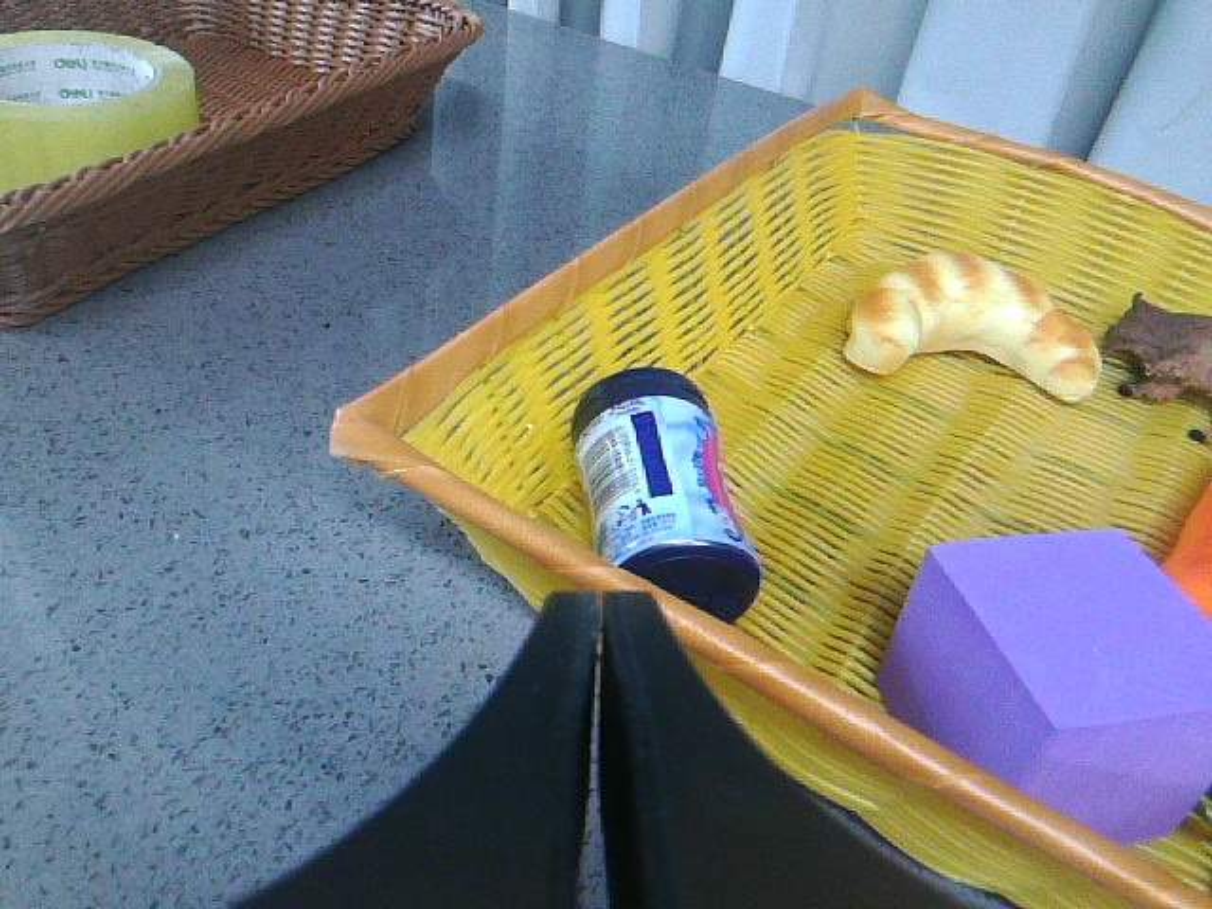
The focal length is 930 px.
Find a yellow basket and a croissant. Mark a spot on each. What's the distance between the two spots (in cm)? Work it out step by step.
Yellow basket: pixel (730, 285), depth ≈ 40.9 cm
Croissant: pixel (953, 302), depth ≈ 41.4 cm
Offset across the image ≈ 9.9 cm
Depth offset = 41.4 - 40.9 = 0.5 cm
Straight-line distance = sqrt(offset across the image^2 + depth offset^2) = sqrt(9.9^2 + 0.5^2) = 9.9 cm
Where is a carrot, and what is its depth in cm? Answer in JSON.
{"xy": [1188, 563], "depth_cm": 30.1}
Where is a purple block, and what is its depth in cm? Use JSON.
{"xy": [1050, 654], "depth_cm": 22.8}
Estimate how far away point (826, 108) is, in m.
0.471
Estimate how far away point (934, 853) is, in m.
0.232
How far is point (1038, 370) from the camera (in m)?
0.416
